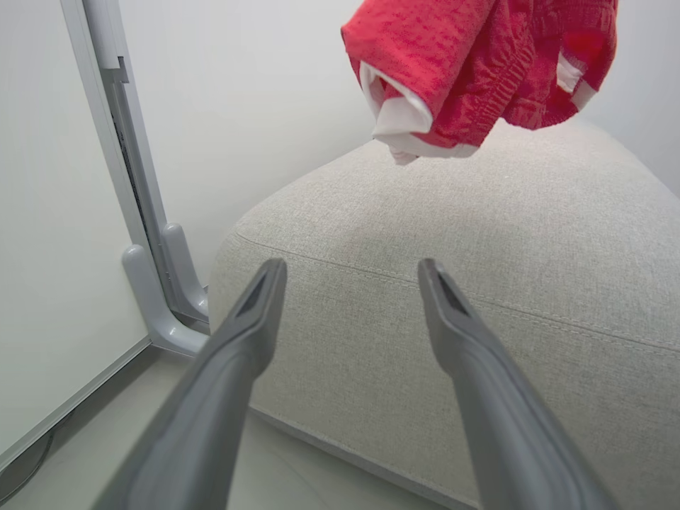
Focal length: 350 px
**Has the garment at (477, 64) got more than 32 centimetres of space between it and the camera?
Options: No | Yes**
No

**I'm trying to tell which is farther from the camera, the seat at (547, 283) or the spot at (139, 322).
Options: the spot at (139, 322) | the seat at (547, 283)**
the spot at (139, 322)

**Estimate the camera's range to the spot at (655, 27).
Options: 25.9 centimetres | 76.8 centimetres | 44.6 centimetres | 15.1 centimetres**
76.8 centimetres

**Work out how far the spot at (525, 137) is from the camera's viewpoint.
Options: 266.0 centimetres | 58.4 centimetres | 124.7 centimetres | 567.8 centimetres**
58.4 centimetres

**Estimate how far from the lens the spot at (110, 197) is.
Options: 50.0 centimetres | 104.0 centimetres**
50.0 centimetres

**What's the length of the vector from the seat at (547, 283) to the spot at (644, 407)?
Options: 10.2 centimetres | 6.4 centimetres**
10.2 centimetres

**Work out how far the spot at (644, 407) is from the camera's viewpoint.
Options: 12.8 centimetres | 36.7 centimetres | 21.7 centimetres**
21.7 centimetres

